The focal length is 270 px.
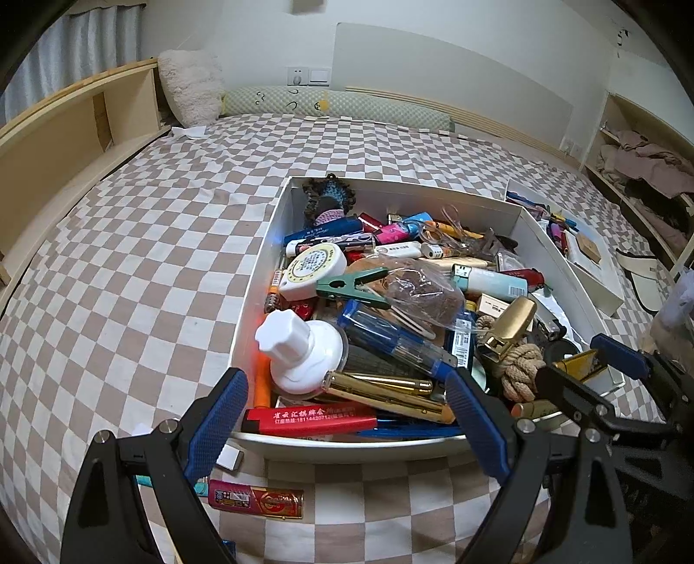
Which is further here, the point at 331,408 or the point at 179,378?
the point at 179,378

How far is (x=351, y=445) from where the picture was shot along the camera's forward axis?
0.346 ft

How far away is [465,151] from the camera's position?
71.5 cm

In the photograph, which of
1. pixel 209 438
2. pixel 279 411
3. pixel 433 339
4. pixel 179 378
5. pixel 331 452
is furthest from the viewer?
pixel 179 378

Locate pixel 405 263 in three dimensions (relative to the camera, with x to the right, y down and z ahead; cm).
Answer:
(4.1, -2.3, 17.6)

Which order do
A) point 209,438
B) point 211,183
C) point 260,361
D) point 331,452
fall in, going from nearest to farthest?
point 209,438
point 331,452
point 260,361
point 211,183

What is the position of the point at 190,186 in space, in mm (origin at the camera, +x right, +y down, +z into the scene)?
(-302, -217, 426)

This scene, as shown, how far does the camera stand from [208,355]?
0.24m

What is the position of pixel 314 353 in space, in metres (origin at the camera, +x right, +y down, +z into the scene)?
(-0.017, 0.031, 0.146)

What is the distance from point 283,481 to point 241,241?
306 mm

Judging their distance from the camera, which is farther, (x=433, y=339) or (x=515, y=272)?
(x=515, y=272)

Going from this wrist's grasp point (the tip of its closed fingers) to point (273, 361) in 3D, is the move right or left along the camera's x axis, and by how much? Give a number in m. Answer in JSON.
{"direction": "left", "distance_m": 0.040}

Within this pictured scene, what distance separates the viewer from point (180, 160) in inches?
19.37

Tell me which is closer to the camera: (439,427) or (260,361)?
(439,427)

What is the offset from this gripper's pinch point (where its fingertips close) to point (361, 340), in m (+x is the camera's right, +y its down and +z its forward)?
(0.011, -0.008, 0.034)

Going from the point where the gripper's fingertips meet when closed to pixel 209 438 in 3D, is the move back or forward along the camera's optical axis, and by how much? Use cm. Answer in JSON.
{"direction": "back", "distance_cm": 6.2}

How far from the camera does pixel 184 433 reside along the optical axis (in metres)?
0.06

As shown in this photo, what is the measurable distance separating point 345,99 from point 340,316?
0.95 metres

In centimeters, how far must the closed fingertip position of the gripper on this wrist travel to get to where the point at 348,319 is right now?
3.9

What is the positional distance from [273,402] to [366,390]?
68 millimetres

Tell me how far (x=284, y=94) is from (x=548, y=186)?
985 mm

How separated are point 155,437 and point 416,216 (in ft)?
0.96

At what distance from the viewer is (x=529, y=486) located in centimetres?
4.1

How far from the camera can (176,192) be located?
1.359 feet

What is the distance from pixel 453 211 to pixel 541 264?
128 millimetres

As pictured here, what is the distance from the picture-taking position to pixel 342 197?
277 millimetres

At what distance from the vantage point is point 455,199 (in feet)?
0.93
